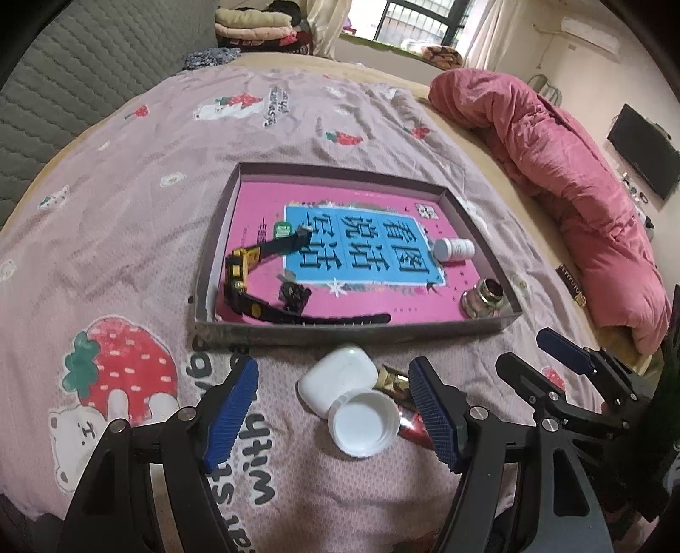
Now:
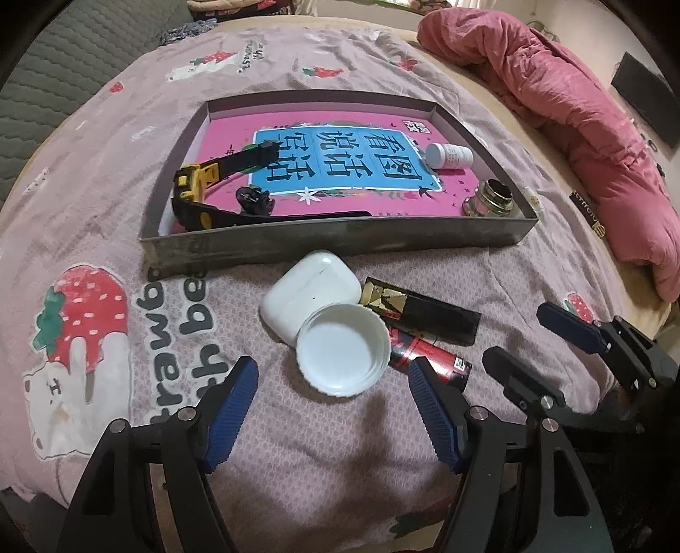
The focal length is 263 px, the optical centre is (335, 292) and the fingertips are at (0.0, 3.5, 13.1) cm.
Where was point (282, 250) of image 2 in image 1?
[316, 340]
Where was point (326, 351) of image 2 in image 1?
[350, 423]
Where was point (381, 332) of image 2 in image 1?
[392, 411]
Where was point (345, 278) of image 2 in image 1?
[367, 368]
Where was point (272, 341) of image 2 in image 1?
[306, 412]
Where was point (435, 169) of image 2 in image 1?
[441, 261]
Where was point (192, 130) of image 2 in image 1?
[227, 196]
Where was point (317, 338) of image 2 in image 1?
[345, 414]
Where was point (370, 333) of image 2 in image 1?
[384, 411]
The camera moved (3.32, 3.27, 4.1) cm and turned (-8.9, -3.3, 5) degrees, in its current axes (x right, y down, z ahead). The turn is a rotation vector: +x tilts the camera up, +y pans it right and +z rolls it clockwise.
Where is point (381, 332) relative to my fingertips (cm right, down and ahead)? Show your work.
Match in image 1: (392, 411)
Lens distortion: too large to triangulate
Estimated depth ≈ 14.0 cm
Right of the camera = (x - centre x) × depth / focal length = (381 - 335) × 14.0 / 263 = 2.4 cm
Down from the camera = (y - centre y) × depth / focal length = (332 - 292) × 14.0 / 263 = 2.1 cm
From the fingertips = (right, down, depth) - fingertips = (2.4, 2.1, 14.0) - (0.0, 3.5, 13.1) = (2.4, -1.4, 0.9) cm
Between the fingers? maybe
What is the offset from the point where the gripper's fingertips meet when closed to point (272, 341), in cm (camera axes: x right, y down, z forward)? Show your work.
Match in image 1: (306, 412)
Lens distortion: small
Corrected for the turn = (306, 412) rotated by (8.9, 3.3, -5) degrees = (331, 367)
Parallax in x = 331 - 272 = 59 px
Pixels from centre = 331 - 335 = -4 px
Depth = (focal length × move right - pixels from centre × move ahead) / parallax = (263 × 3.32 - (-4) × 4.1) / 59 = (873.16 - (-16.4)) / 59 = 889.56 / 59 = 15.1 cm
Right of the camera = (x - centre x) × depth / focal length = (272 - 335) × 15.1 / 263 = -3.6 cm
Down from the camera = (y - centre y) × depth / focal length = (341 - 292) × 15.1 / 263 = 2.8 cm
From the fingertips = (right, down, depth) - fingertips = (-3.6, 2.8, 15.1) - (0.0, 3.5, 13.1) = (-3.6, -0.7, 2.0) cm
Between the fingers? no
